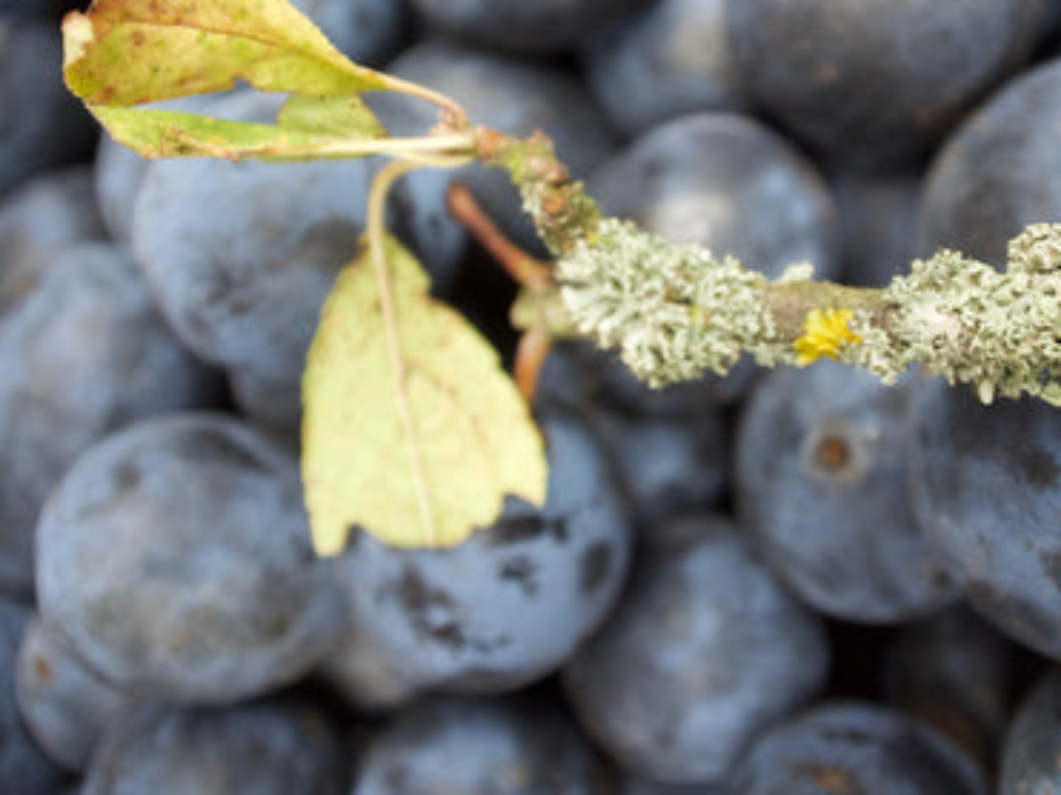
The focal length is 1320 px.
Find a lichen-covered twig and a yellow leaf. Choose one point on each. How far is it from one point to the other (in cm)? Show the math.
Lichen-covered twig: pixel (939, 315), depth ≈ 8.9 cm
Yellow leaf: pixel (193, 30), depth ≈ 9.9 cm
Offset across the image ≈ 5.8 cm
Depth offset = 9.9 - 8.9 = 1.0 cm
Distance = √(offset across the image² + depth offset²) = √(5.8² + 1.0²) = 5.9 cm
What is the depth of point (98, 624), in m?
0.129
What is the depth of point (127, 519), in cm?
13.1
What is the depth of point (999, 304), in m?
0.088
